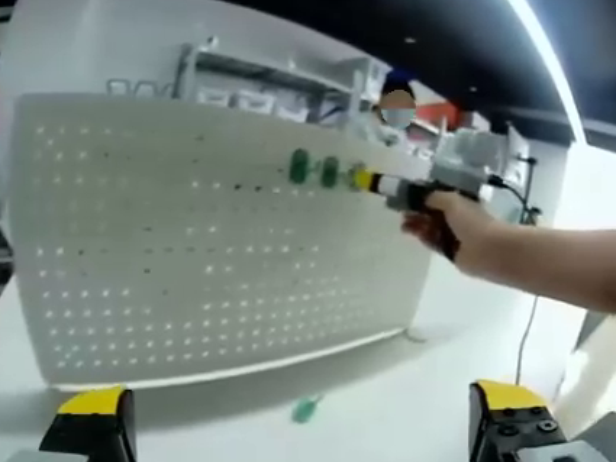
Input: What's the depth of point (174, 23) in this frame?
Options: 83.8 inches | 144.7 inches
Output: 83.8 inches
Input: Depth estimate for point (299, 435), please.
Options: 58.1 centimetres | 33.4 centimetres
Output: 33.4 centimetres
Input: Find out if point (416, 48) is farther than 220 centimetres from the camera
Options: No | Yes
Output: Yes
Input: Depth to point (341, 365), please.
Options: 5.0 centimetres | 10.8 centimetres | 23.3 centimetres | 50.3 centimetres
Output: 50.3 centimetres
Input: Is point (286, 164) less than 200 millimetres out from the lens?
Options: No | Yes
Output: No
